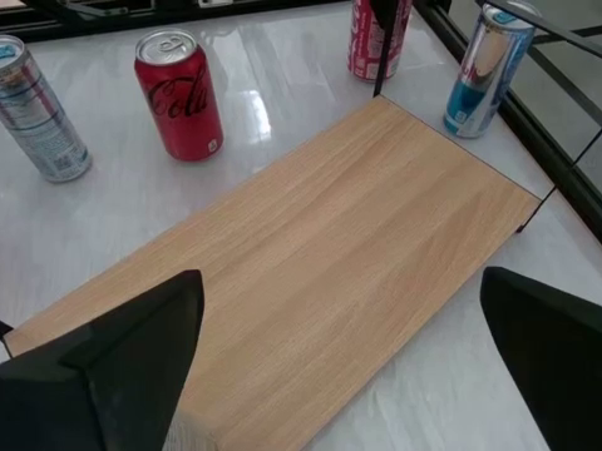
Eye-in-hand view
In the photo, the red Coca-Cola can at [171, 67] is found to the left of the gripper.
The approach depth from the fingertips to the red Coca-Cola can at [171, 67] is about 280 millimeters.
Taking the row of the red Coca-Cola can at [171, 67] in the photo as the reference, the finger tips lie below it.
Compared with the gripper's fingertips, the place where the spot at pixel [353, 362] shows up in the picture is lower.
